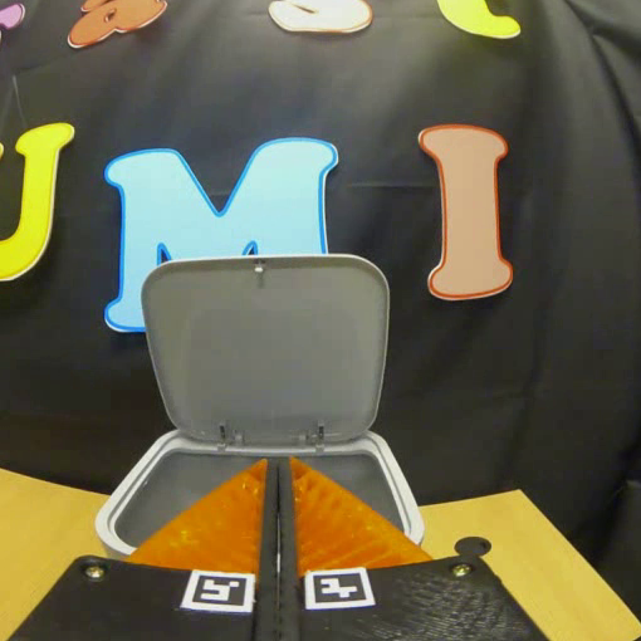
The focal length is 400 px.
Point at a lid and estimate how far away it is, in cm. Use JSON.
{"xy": [263, 324], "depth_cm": 32.0}
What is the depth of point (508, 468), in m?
0.561
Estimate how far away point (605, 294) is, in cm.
48.8
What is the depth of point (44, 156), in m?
0.561
